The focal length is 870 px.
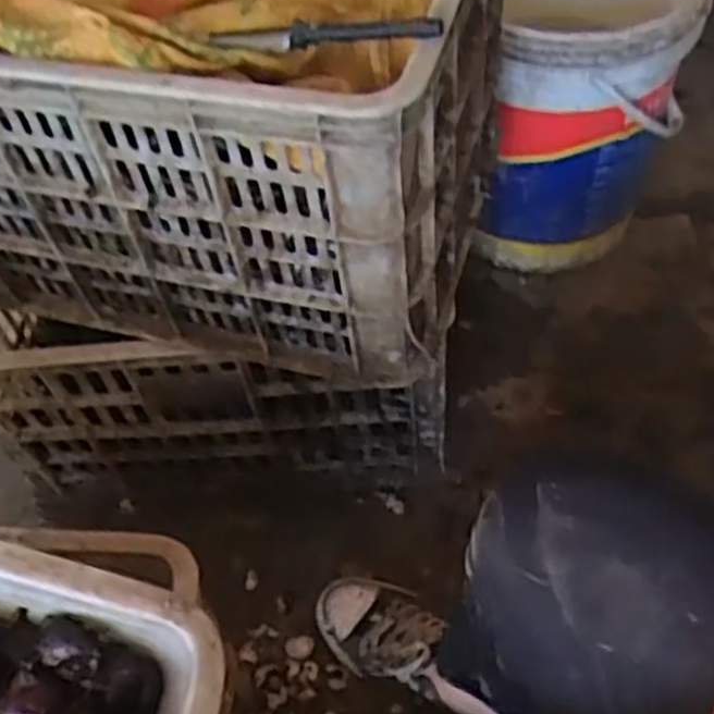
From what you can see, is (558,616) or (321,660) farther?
(321,660)

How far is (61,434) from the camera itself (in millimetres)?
910

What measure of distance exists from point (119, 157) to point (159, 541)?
28.3 centimetres

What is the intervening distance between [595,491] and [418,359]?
9.91 inches

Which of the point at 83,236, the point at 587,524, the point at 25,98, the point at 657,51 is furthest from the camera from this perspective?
the point at 657,51

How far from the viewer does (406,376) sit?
723 millimetres

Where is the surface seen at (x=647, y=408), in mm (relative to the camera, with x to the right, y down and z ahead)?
(353, 63, 1061)

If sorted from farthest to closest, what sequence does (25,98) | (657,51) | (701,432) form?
1. (701,432)
2. (657,51)
3. (25,98)

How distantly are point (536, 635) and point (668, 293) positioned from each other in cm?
77.6

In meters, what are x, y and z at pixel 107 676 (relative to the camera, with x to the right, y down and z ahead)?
(-0.145, 0.186, 0.509)

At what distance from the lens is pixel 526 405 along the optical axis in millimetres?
1060

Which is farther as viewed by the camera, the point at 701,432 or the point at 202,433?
the point at 701,432

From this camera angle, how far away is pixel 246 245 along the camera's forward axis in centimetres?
63.3

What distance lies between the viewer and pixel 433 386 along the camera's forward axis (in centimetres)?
86.7

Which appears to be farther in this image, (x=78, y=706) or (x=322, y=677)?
(x=322, y=677)

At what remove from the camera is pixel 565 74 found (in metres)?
0.92

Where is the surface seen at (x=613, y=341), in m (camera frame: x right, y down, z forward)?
(0.335, -0.021, 1.136)

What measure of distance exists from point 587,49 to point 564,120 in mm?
99

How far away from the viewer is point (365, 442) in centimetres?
92.9

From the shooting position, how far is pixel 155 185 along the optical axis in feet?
1.98

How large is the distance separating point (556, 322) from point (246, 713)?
0.62m

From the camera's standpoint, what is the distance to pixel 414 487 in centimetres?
100.0

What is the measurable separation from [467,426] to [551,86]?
0.40 meters
